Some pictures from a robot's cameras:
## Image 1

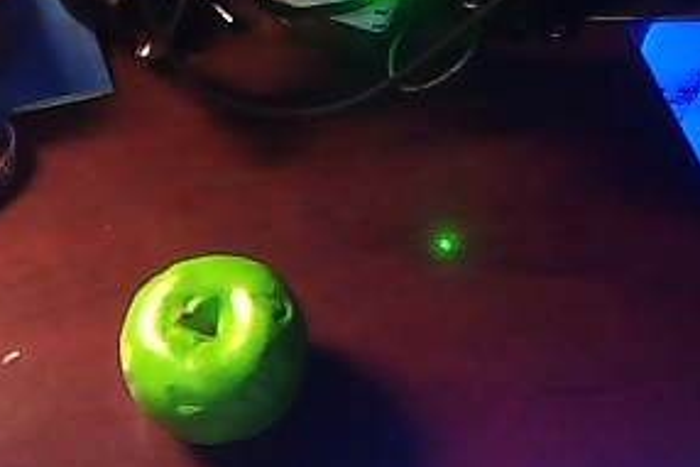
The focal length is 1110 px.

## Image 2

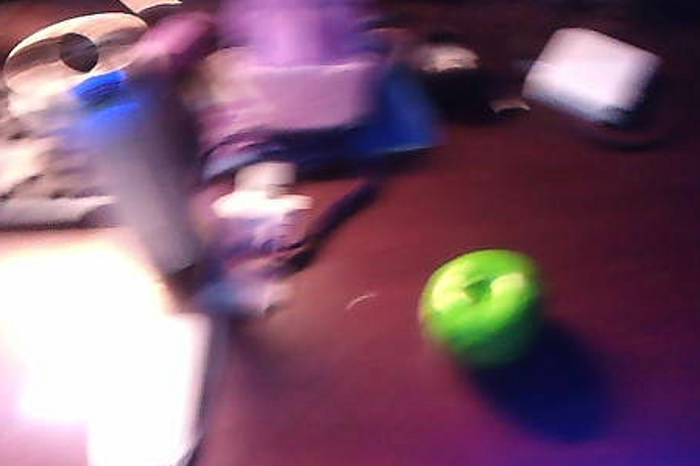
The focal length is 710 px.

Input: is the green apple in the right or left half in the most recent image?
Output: Right.
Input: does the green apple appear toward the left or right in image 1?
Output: Left.
